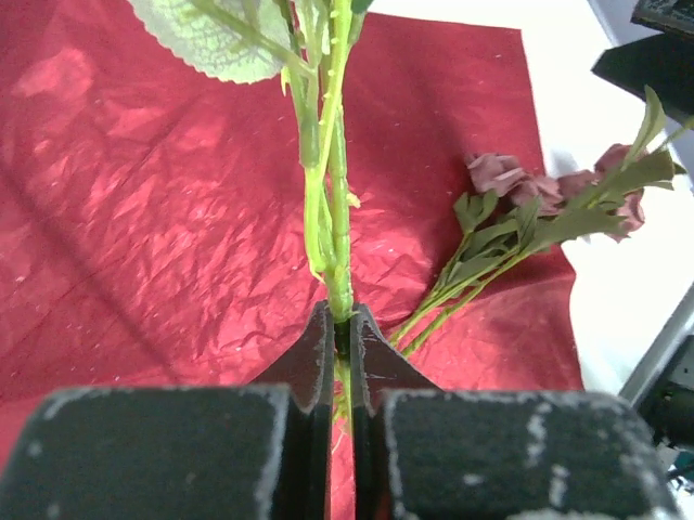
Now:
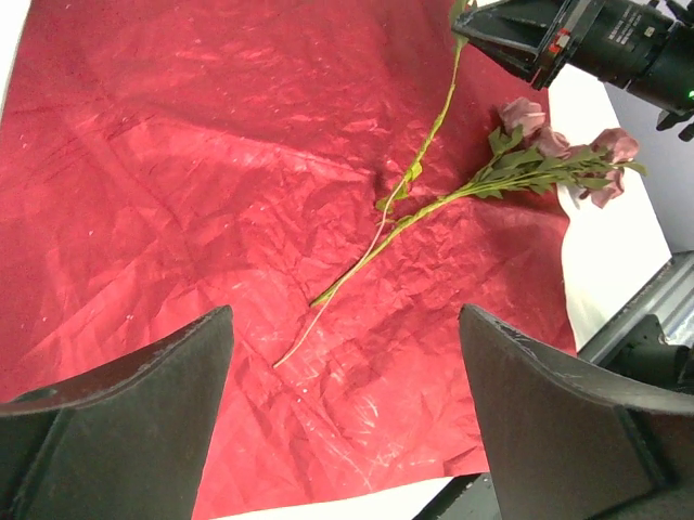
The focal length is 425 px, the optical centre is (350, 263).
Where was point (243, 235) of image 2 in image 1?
hidden
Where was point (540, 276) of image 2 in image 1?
[544, 356]
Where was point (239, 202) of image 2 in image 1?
hidden
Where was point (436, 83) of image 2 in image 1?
[371, 164]
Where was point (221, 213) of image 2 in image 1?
hidden
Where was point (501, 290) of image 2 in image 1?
hidden
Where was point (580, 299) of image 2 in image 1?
[599, 356]
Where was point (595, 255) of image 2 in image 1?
[616, 291]
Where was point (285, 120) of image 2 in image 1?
[173, 321]
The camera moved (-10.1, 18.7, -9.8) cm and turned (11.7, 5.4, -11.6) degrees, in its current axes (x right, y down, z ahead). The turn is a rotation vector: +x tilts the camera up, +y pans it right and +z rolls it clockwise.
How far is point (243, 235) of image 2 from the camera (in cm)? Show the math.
In image 1: hidden, so can't triangulate
Depth ≈ 32.4 cm
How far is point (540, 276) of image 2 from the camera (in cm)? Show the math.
In image 1: (544, 356)
Lens distortion: small
With the camera's turn undone = (544, 356) rotated by (-11.7, -5.4, 11.6) degrees = (478, 483)
Parallax in y = 483 - 276 = 207 px
Pixels from centre = 483 - 263 = 220 px
Depth = (focal length × move down - pixels from centre × move ahead) / parallax = (425 × 18.7 - 220 × (-9.8)) / 207 = (7947.5 - (-2156)) / 207 = 10103.5 / 207 = 48.8 cm
